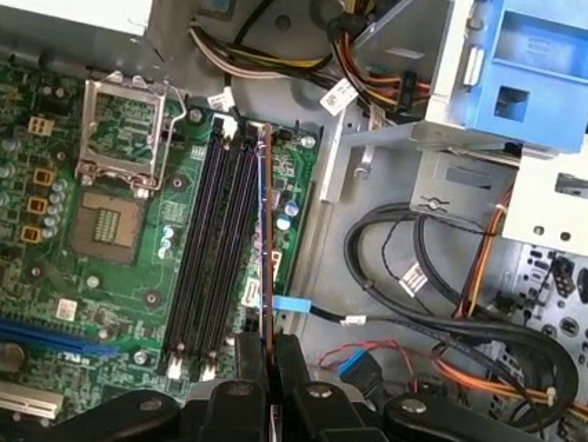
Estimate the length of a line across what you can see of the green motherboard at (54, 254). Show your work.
Real span ≈ 22.0 cm
Opposite edges: (27, 427), (82, 82)
Span in the image = √((82 − 27)² + (427 − 82)²) = 349 px
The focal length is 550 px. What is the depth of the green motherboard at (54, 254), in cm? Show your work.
Depth = focal length × real span / span in the image = 550 × 22.0 / 349 = 34.7 cm
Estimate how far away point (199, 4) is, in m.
0.344
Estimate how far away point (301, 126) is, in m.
0.349
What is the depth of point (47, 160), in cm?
34.1
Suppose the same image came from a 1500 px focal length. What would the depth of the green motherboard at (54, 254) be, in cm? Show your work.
Depth = focal length × real span / span in the image = 1500 × 22.0 / 349 = 94.6 cm
